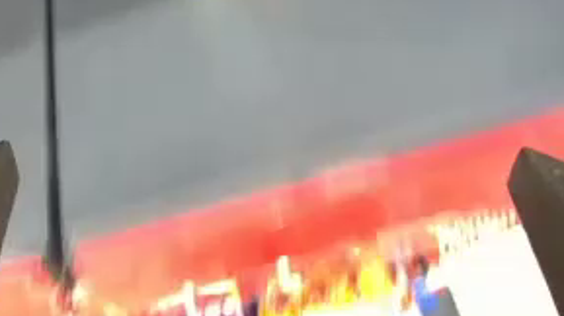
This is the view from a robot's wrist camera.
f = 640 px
Prompt: How far back from the lens is point (461, 24)? In mm, please.
Response: 316 mm

Prompt: Let me know the depth of point (272, 182). In mm, please.
Response: 283 mm

Prompt: In three-dimensional space, how far apart are point (272, 182) and point (553, 180)? In mm, please.
Response: 172 mm

